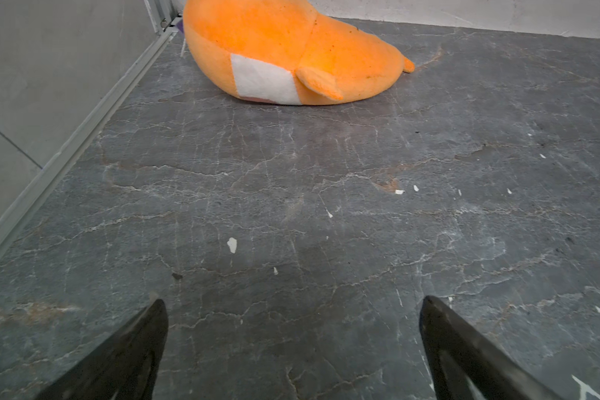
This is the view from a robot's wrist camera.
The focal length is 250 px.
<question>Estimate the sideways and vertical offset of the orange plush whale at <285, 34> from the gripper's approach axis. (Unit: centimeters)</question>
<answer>0.6 left and 8.9 up</answer>
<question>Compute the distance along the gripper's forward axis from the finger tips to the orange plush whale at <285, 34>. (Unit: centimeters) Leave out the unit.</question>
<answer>15.8</answer>
